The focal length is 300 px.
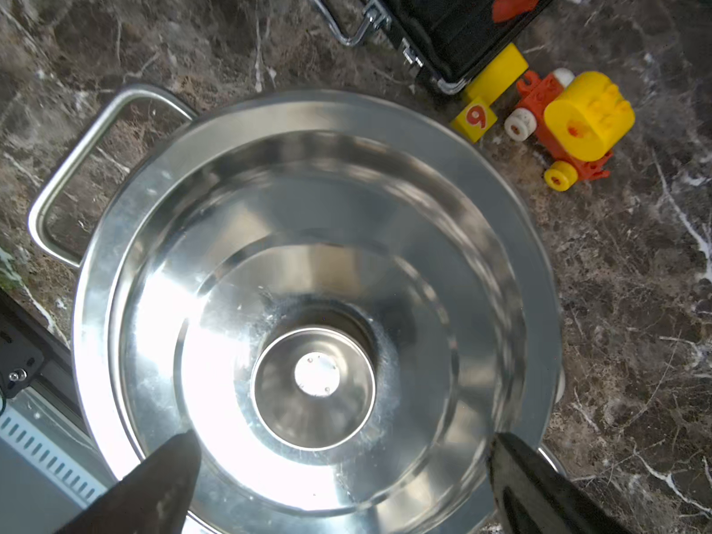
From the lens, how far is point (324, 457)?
155 millimetres

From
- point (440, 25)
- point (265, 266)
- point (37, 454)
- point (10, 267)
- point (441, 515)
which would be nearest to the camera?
point (265, 266)

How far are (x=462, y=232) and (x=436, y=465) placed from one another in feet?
0.387

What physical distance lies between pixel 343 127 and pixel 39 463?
1.613 feet

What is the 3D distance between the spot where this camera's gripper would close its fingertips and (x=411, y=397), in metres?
0.071

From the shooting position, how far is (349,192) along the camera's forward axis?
5.71 inches

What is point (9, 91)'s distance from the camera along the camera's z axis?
0.280 meters

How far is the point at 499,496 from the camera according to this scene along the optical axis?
0.288 ft

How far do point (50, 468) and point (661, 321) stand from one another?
71.7cm

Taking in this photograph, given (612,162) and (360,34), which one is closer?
(360,34)

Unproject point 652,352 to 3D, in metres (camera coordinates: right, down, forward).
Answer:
(0.333, 0.091, 0.355)

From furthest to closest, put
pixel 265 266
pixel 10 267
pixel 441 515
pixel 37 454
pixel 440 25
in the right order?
pixel 37 454
pixel 10 267
pixel 440 25
pixel 441 515
pixel 265 266

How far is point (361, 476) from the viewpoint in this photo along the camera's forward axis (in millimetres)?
158

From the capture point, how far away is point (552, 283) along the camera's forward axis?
0.162 m

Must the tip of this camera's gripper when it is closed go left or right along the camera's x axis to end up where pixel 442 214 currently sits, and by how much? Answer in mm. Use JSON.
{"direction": "right", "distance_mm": 47}

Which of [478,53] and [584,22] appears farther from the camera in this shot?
[584,22]

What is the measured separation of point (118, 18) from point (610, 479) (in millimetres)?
709

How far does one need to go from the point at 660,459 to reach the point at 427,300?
1.431ft

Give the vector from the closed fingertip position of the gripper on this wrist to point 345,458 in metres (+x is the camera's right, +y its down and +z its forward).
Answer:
(-0.001, 0.041, 0.062)

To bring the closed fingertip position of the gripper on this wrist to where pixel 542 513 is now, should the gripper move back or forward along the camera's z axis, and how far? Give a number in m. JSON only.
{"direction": "back", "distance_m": 0.024}

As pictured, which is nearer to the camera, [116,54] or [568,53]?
[116,54]

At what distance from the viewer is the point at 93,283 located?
0.144m

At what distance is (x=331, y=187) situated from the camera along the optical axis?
14.4cm

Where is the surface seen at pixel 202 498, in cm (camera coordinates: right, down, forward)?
(-8.5, 11.9, 15.7)

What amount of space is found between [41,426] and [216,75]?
1.361 feet

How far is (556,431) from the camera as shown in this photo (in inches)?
14.00

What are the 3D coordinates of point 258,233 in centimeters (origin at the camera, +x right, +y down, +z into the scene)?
(-4.8, -1.5, 14.4)
